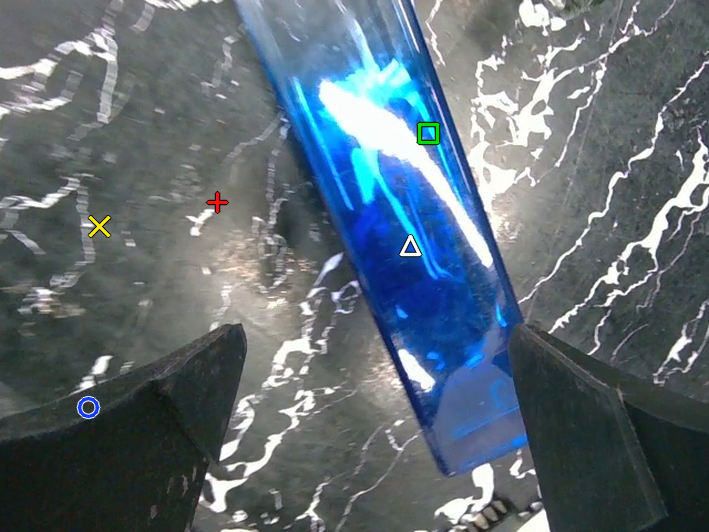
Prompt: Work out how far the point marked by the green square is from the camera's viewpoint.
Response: roughly 18.3 centimeters

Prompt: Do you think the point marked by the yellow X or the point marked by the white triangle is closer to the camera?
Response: the point marked by the white triangle

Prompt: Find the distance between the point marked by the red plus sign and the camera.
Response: roughly 24.3 centimeters

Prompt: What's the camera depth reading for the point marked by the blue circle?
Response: roughly 8.3 centimeters

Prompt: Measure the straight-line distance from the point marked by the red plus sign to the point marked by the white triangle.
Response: roughly 10.6 centimeters

